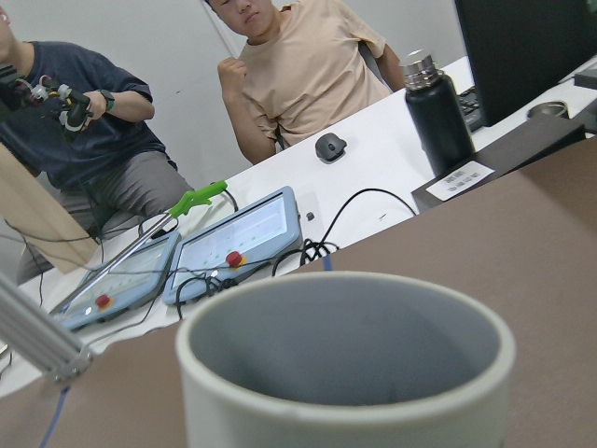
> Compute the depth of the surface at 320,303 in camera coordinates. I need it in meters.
about 0.147m
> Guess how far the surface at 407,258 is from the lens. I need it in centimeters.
about 47.4cm
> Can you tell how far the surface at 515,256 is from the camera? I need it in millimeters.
about 408mm
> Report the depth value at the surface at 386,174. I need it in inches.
about 32.9in
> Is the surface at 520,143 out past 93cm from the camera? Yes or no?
no
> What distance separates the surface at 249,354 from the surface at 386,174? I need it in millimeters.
about 734mm
